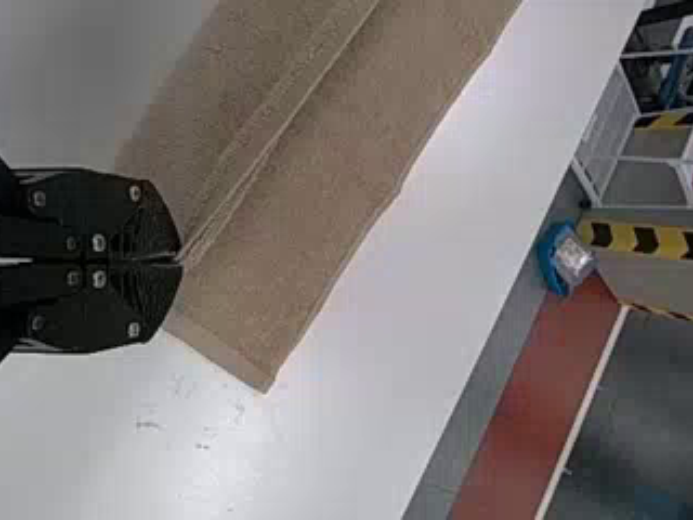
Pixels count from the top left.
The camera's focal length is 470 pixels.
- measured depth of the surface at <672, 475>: 13.3 feet.
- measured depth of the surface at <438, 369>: 1.6 feet.
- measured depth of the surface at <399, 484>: 1.6 feet.
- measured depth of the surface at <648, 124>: 7.5 feet.
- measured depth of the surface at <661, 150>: 7.1 feet.
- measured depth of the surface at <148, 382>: 1.0 feet.
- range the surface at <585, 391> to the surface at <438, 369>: 8.6 feet.
